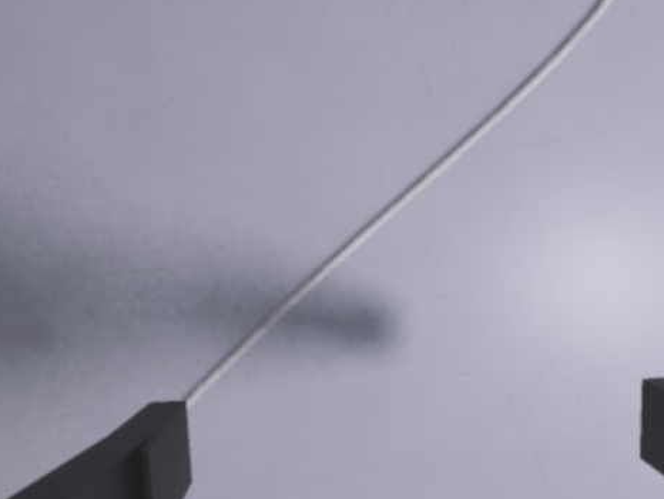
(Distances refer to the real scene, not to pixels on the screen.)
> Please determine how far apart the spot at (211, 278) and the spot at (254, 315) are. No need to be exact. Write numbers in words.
two centimetres
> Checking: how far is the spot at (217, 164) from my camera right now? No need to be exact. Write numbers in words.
eighteen centimetres
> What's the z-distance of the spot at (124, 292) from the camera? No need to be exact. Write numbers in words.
eighteen centimetres
